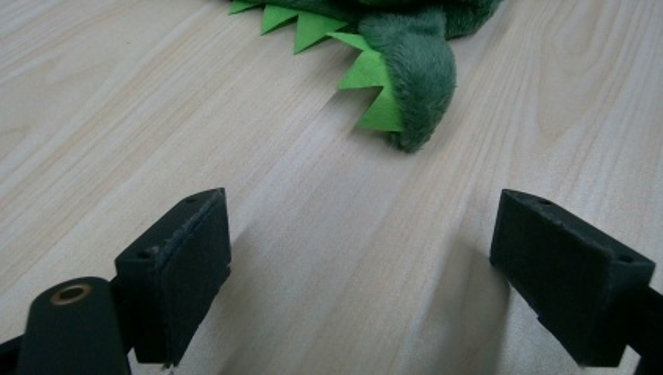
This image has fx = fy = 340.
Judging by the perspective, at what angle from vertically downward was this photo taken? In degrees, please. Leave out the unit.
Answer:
28
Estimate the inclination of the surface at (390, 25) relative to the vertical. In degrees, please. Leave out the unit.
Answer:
79
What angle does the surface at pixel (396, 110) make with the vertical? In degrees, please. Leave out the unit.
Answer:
36
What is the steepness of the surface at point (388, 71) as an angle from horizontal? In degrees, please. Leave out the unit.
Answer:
36
